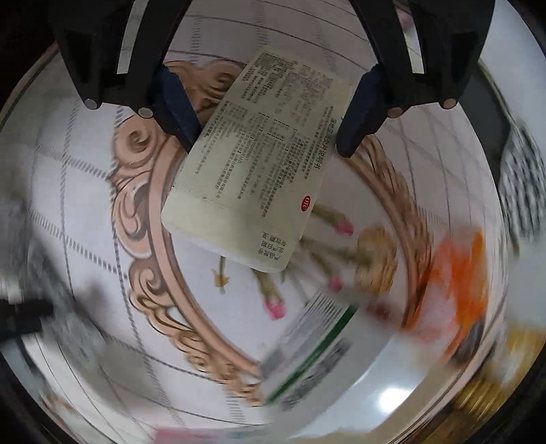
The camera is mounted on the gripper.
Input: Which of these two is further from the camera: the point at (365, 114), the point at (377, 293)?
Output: point at (377, 293)
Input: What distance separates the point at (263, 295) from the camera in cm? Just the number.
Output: 12.7
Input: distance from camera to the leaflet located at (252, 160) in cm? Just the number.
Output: 10.7
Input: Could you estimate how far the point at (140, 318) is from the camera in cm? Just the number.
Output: 11.2
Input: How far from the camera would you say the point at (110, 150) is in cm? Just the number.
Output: 11.2
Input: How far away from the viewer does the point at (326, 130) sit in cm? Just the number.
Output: 11.4
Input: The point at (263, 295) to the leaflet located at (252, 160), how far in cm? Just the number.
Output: 8.2
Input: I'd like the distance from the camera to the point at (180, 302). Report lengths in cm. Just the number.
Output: 11.7
